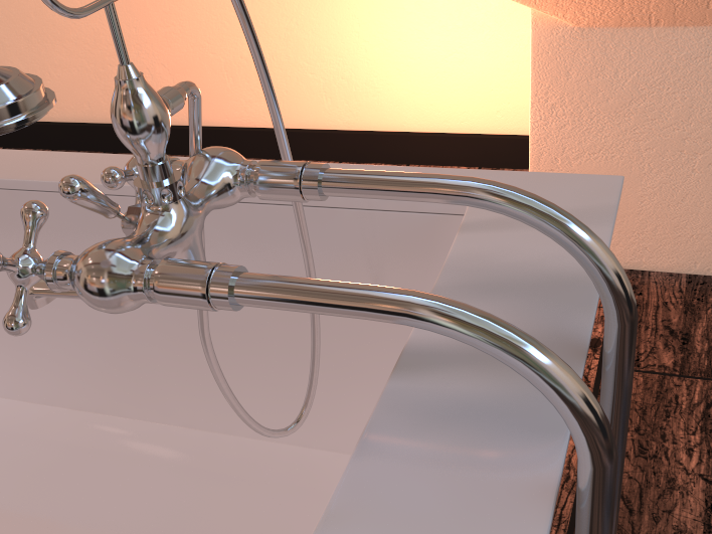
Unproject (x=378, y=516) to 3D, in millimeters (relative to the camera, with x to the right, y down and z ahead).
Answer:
(15, 162, 575)

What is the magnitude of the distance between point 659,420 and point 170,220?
124 centimetres

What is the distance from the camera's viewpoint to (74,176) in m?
0.58

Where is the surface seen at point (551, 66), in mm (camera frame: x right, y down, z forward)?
(393, -403, 1833)

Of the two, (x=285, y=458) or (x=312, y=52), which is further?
(x=312, y=52)

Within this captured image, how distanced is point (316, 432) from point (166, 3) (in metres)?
1.84

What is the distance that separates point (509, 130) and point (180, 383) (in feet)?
5.15

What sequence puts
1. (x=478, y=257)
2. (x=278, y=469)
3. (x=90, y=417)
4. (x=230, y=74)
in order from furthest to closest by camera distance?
(x=230, y=74), (x=90, y=417), (x=278, y=469), (x=478, y=257)

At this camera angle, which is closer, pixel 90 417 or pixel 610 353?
pixel 610 353

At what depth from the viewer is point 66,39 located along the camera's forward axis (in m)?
2.82

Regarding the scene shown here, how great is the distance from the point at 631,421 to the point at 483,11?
122 cm

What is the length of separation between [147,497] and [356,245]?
1.44 feet

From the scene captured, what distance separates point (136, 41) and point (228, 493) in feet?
6.44

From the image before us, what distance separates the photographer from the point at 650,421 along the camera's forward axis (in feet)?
5.29

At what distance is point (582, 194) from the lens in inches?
36.6

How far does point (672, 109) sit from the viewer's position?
1.81 metres

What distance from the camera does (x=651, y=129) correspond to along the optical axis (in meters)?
1.84

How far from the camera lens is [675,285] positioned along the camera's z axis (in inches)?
77.9

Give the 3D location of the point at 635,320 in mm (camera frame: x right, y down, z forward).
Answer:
(202, 39, 656)

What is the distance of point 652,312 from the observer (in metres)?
1.90

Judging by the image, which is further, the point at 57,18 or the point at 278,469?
the point at 57,18

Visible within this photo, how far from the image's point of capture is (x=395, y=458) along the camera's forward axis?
24.3 inches

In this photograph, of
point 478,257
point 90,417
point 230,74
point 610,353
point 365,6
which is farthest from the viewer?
point 230,74
